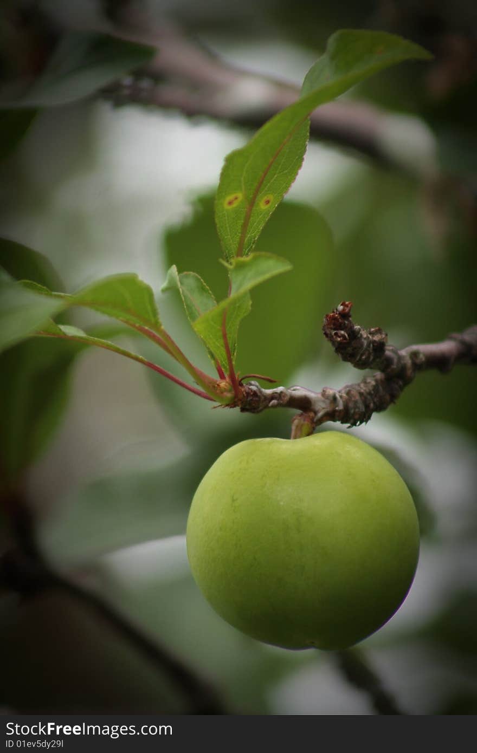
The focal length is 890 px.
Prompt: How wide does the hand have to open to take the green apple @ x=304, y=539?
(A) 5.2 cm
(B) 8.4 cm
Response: A

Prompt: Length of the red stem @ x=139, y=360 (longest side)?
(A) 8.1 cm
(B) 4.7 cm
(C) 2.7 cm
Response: B

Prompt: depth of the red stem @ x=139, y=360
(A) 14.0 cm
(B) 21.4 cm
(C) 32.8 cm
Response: B

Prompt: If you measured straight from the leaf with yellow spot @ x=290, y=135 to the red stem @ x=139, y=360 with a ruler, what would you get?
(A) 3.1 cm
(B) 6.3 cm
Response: B

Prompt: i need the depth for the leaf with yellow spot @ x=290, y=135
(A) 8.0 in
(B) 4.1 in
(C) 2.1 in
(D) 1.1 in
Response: A

